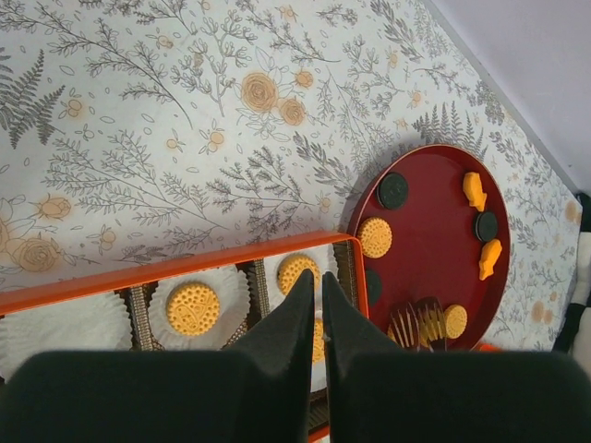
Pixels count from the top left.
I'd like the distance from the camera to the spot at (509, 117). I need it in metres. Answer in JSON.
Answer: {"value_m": 0.602}
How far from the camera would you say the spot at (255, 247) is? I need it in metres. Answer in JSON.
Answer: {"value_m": 0.376}
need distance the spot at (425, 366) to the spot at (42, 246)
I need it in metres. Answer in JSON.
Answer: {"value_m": 0.362}
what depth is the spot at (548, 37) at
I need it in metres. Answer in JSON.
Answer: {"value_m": 0.479}
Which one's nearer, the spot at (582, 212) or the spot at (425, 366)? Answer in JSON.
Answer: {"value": "spot at (425, 366)"}
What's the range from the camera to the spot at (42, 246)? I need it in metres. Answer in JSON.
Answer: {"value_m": 0.327}
